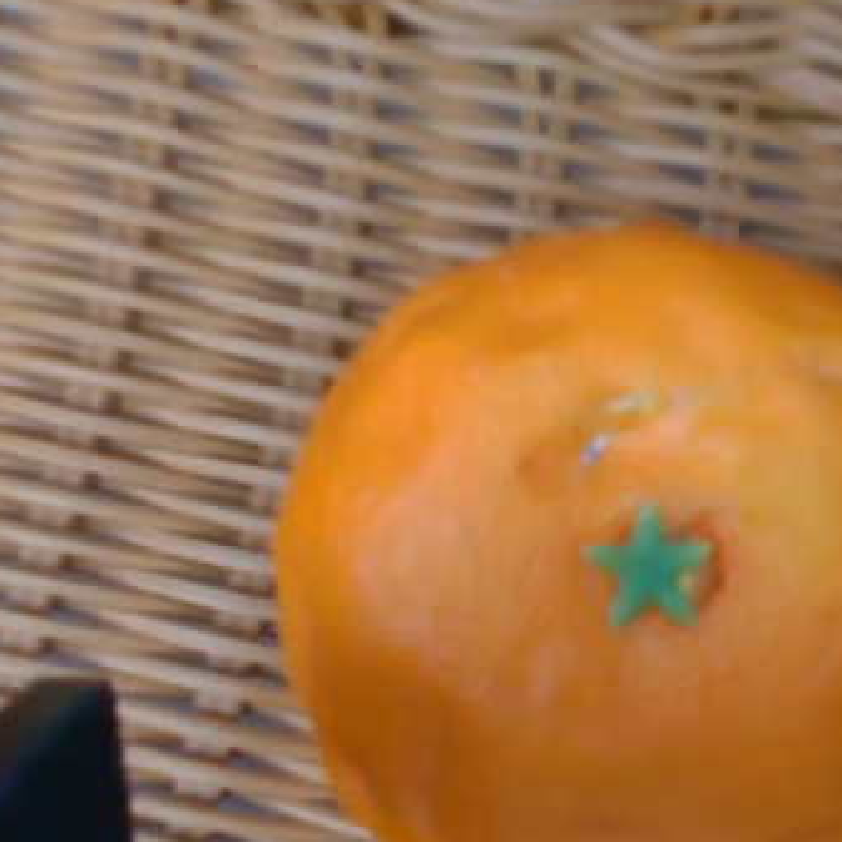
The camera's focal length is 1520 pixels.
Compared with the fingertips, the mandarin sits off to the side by 0.4 cm right.
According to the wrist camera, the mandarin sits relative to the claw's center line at 0.4 cm up.
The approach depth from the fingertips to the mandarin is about 1.5 cm.
